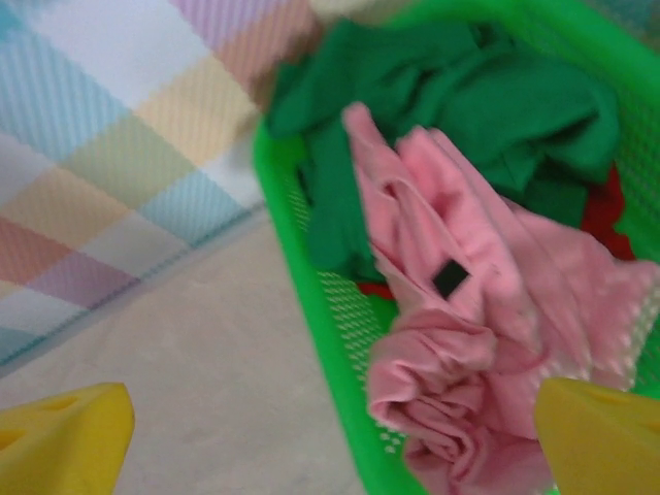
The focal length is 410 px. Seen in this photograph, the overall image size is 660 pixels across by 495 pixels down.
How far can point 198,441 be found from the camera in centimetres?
37.8

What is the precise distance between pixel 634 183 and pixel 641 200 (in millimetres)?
13

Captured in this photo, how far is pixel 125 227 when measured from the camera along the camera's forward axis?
1.473 feet

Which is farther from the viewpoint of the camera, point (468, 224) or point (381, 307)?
point (381, 307)

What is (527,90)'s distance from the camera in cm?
24.4

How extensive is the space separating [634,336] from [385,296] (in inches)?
6.26

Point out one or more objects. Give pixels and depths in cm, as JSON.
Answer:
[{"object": "pink shirt", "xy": [464, 330], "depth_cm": 24.1}, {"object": "tray", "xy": [318, 299], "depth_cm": 27.5}, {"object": "red shirt", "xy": [607, 206], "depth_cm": 28.6}, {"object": "green shirt", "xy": [485, 103], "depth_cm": 25.3}]

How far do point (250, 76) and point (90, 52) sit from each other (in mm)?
123

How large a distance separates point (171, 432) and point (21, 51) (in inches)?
13.59

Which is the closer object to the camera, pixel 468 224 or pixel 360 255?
pixel 468 224

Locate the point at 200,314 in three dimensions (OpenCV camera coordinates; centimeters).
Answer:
(-13.5, 7.1, 43.9)

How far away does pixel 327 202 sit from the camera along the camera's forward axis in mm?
287

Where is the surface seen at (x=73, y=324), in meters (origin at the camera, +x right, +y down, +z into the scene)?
(-0.338, 0.101, 0.540)

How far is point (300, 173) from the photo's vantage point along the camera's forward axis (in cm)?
34.8

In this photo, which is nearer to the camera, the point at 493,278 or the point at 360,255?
the point at 493,278

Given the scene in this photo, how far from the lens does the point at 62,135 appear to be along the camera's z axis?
344mm

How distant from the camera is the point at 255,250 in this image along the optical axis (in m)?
0.443

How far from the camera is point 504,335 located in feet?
0.811
